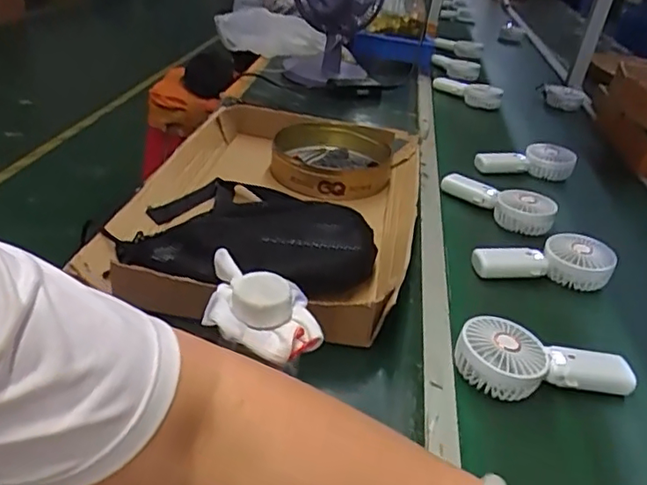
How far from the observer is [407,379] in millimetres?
550

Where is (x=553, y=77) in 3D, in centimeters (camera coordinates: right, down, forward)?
(63.5, -45.5, 159.3)

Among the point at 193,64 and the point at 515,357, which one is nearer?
the point at 515,357

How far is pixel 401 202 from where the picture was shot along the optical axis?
829 millimetres

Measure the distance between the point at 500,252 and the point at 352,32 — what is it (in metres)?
0.714

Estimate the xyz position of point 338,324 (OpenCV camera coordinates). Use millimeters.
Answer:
(15, 82, 573)

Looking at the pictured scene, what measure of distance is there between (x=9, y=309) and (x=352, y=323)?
367 mm

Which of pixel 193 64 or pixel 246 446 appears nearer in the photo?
pixel 246 446

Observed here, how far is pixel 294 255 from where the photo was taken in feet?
2.071

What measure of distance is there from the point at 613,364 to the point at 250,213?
41.7 cm

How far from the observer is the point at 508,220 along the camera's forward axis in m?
0.862

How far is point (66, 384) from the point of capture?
10.10 inches

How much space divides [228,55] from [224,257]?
1.222 meters

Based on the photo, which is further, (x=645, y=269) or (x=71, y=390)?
(x=645, y=269)

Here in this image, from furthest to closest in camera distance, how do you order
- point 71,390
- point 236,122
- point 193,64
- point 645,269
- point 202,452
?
point 193,64
point 236,122
point 645,269
point 202,452
point 71,390

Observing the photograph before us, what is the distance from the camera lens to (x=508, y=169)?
1.058 metres

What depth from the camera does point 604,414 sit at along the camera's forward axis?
0.601m

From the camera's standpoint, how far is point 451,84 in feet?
4.386

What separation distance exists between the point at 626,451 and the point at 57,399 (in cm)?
56.4

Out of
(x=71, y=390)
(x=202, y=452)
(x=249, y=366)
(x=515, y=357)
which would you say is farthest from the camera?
(x=515, y=357)

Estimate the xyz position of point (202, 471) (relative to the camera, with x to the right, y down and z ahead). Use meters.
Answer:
(-0.064, 0.120, 0.304)

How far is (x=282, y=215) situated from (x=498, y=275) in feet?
0.958

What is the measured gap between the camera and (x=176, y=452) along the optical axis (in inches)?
11.92
